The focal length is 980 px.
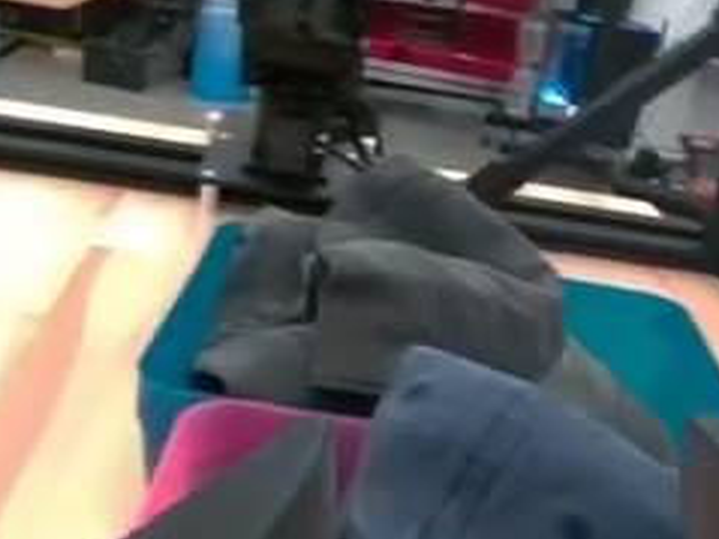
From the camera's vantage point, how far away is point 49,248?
625 mm

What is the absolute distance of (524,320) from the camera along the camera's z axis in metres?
0.390

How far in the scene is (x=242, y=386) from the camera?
1.178ft

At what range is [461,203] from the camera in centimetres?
47.6

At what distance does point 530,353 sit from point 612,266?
0.412m

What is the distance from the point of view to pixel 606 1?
4532 mm

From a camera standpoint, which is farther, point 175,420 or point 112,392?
point 112,392

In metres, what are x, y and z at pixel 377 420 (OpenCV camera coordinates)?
(0.006, 0.049, 0.319)

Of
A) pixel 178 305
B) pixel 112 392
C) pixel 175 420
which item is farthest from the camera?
pixel 112 392

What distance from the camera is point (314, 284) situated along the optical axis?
391 mm

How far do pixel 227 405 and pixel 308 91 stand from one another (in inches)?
17.18

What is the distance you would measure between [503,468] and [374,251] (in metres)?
0.104

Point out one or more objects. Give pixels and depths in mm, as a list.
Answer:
- grey hat (419,287): 366 mm

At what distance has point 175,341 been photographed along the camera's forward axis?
0.412 m

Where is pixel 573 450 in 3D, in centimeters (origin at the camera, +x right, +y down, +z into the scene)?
(6.7, 5.7, 30.0)

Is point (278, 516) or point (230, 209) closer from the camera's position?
point (278, 516)

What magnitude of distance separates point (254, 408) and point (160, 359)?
6.5 cm

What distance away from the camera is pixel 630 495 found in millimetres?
295
